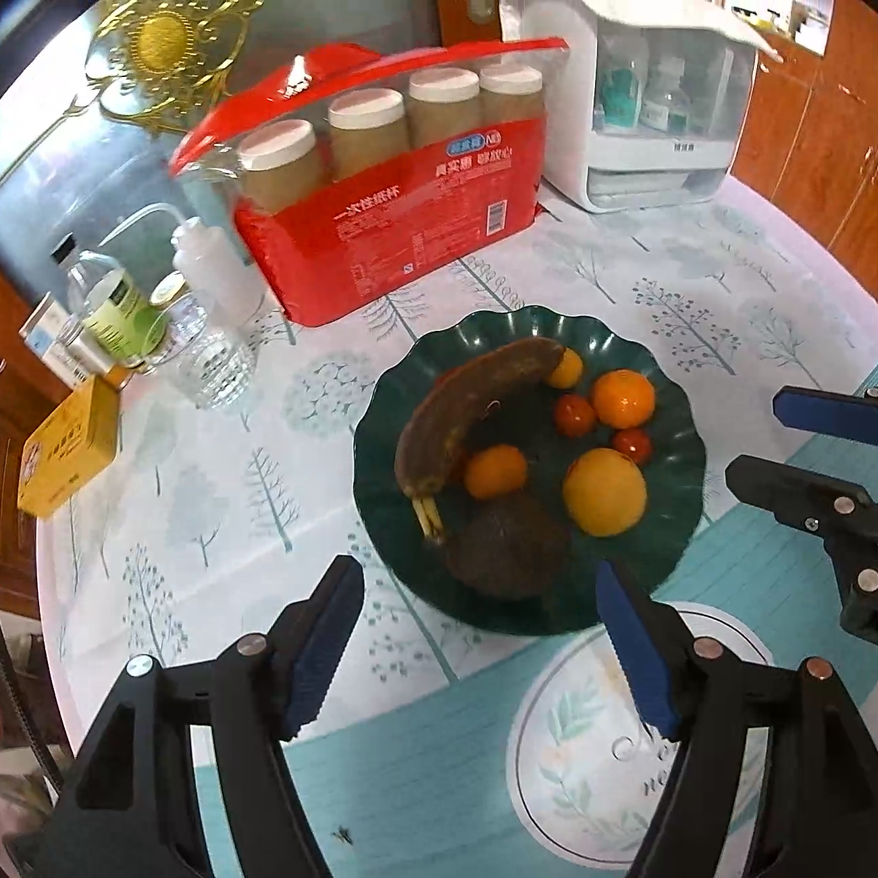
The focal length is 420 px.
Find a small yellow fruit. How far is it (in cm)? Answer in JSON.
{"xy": [603, 483], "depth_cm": 23.1}
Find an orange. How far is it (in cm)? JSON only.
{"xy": [621, 398], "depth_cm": 26.5}
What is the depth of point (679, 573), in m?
0.25
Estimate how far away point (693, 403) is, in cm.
30.5
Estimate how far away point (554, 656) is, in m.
0.24
